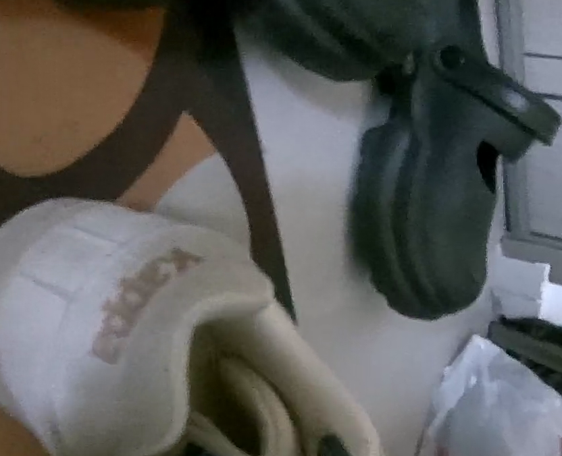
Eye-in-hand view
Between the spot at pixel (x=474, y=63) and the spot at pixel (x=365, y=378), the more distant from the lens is the spot at pixel (x=365, y=378).
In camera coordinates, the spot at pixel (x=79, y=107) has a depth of 6.1 inches.
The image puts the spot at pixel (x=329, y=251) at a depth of 11.7 inches.
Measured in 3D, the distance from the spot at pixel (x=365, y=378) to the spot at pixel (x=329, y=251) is 5.1 inches.
